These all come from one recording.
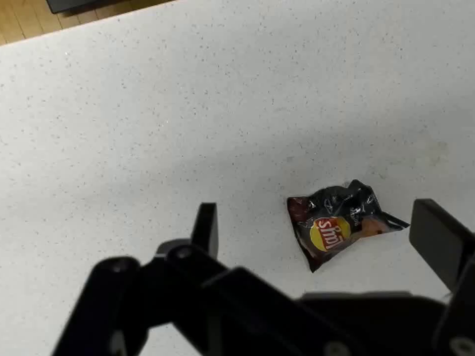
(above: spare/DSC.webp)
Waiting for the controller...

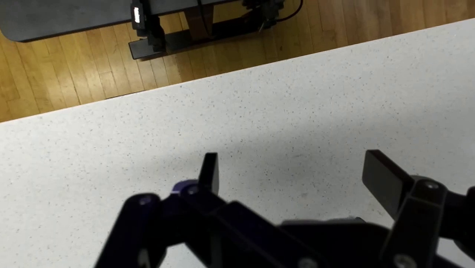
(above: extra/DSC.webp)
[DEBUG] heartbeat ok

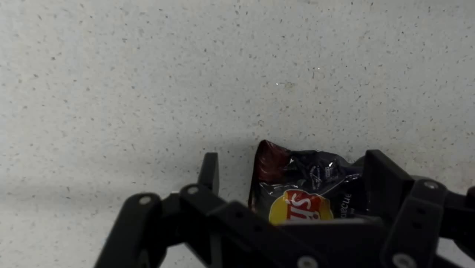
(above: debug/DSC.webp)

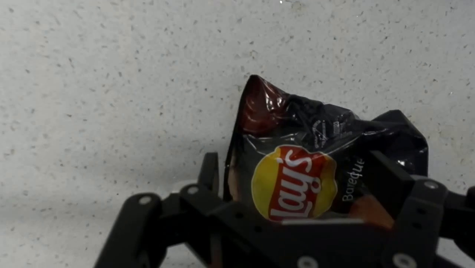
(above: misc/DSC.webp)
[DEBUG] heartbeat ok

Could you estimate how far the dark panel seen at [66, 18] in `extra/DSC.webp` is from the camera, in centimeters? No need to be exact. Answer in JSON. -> {"estimate_cm": 52}
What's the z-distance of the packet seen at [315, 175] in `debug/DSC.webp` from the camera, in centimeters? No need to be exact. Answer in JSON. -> {"estimate_cm": 25}
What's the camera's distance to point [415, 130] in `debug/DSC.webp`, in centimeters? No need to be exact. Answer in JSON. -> {"estimate_cm": 27}
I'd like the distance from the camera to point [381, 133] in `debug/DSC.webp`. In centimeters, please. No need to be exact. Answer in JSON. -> {"estimate_cm": 27}
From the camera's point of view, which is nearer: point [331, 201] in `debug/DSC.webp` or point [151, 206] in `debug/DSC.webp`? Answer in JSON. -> {"estimate": "point [151, 206] in `debug/DSC.webp`"}
